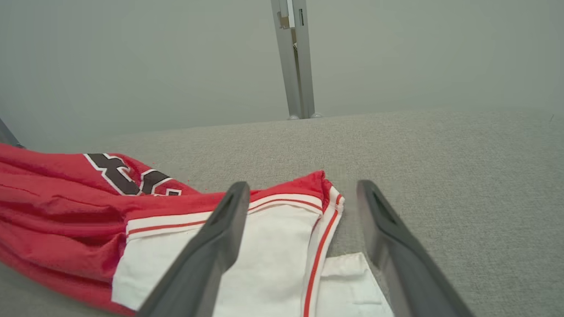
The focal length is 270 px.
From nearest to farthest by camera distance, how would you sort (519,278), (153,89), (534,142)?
1. (519,278)
2. (534,142)
3. (153,89)

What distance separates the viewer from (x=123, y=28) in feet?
2.27

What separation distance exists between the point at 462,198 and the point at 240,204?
24.7 cm

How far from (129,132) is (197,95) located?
277 millimetres

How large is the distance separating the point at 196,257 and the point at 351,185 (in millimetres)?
236

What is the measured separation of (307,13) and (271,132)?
35.5 centimetres

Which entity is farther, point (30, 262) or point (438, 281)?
point (30, 262)

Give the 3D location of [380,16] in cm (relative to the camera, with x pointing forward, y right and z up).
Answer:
(60.7, 22.2, 32.0)

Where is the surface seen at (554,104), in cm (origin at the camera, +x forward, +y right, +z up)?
(64.4, 69.5, 13.9)

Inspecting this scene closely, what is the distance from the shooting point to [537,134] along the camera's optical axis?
1.069 feet

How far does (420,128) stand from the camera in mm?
377

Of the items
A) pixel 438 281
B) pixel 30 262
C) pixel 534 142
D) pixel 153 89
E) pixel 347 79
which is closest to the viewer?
pixel 438 281

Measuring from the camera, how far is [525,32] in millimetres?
573

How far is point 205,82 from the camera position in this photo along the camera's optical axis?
74.8 centimetres

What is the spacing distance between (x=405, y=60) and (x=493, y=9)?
0.20m

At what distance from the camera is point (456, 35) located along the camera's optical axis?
1.973ft

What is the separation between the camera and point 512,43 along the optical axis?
23.24 inches

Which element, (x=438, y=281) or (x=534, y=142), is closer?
(x=438, y=281)

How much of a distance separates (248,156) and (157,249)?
0.18 metres

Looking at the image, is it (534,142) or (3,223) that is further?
(534,142)

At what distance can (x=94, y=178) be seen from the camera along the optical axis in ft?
0.82

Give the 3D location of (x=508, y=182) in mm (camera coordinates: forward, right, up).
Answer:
(262, 231, -25)

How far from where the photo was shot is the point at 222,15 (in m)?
0.65
